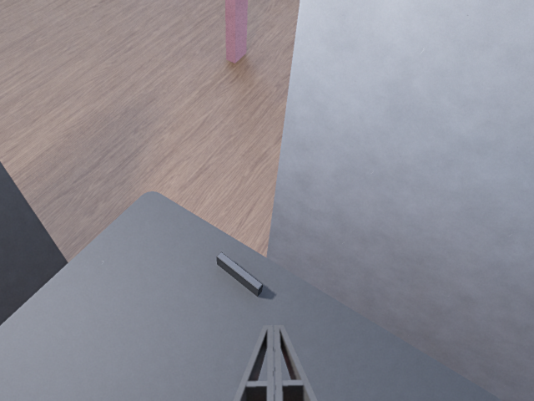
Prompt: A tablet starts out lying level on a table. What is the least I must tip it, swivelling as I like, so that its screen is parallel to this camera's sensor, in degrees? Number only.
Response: 36

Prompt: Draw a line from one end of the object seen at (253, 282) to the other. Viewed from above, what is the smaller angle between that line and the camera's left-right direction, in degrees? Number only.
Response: 39

